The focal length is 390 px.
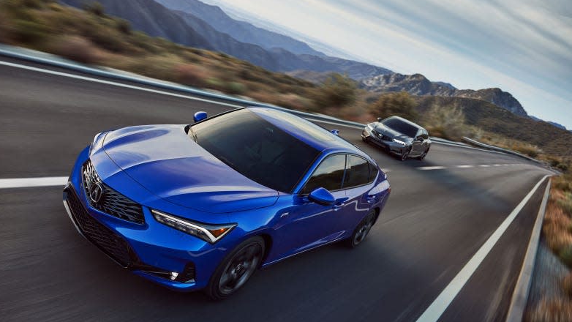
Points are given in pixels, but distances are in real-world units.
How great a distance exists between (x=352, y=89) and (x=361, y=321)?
1805 cm

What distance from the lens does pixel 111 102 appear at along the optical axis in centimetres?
812

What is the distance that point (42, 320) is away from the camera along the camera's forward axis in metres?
2.83

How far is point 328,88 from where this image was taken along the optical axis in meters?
20.8

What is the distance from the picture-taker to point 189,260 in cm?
311

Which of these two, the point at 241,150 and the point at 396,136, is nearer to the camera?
the point at 241,150

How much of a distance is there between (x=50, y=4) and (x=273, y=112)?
55.2 ft

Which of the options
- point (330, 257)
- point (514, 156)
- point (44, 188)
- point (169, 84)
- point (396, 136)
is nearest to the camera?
point (44, 188)

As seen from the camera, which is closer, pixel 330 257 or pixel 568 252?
pixel 330 257

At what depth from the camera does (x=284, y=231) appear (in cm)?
389

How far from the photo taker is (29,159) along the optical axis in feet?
16.2

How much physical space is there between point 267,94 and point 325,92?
455 cm

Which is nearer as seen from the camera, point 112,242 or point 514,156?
point 112,242

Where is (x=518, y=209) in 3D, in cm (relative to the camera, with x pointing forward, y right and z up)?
(1303, 779, -163)

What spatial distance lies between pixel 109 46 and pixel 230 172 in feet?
44.6

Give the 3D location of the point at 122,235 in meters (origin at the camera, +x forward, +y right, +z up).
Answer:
(3.03, -1.27, -0.58)

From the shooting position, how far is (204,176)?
3.59 m

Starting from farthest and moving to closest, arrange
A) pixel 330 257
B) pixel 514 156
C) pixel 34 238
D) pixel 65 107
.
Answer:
pixel 514 156 → pixel 65 107 → pixel 330 257 → pixel 34 238

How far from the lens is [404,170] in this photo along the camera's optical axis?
13.0 metres

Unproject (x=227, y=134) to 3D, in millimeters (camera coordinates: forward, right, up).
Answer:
(4541, -687, 312)

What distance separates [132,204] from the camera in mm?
3073

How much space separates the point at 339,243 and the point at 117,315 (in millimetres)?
3552

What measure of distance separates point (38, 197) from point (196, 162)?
192 centimetres
